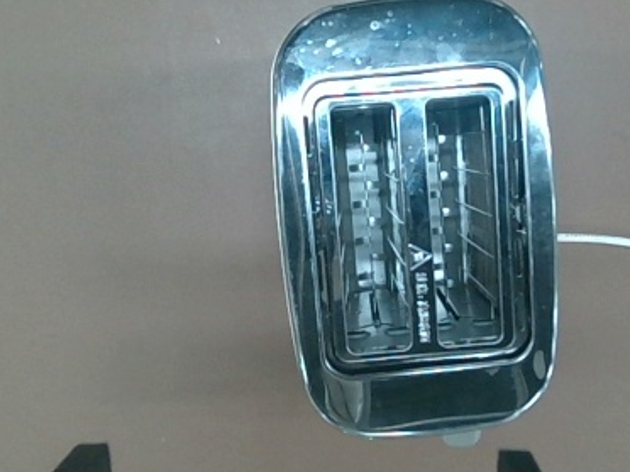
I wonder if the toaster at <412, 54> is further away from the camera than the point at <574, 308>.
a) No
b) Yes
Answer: a)
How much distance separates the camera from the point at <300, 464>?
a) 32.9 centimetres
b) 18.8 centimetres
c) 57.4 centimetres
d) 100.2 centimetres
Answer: c)
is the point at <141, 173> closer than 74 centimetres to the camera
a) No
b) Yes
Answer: b)
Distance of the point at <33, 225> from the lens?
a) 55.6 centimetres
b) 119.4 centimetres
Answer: a)
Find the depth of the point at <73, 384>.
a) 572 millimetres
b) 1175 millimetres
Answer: a)
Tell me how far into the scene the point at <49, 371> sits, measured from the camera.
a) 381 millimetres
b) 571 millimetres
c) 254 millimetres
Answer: b)
